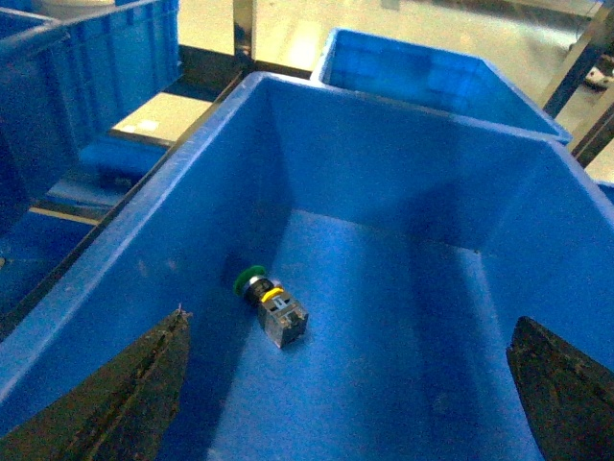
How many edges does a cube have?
12 edges

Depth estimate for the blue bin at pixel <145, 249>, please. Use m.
0.219 m

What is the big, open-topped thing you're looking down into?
A blue plastic bin

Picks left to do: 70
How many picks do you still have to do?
70 picks

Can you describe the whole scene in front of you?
I'm looking down into a deep blue bin that is nearly empty, with one small part with green, black, yellow and grey sections lying on its floor. Dark gripper parts show at the lower left and right edges of my view. More blue containers and a pale framework are visible around and behind the bin.

